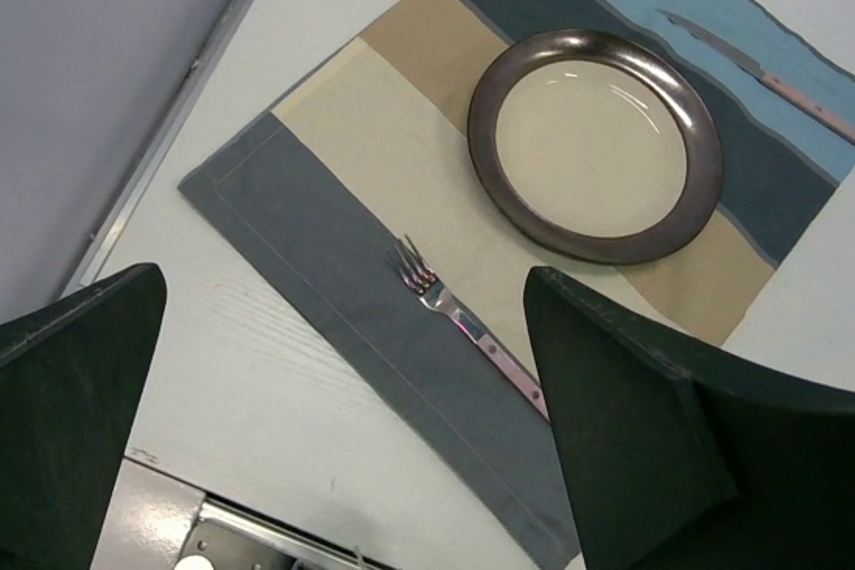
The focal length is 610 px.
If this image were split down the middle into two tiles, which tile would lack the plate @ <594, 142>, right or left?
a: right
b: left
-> b
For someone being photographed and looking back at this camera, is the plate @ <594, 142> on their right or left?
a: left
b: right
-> a
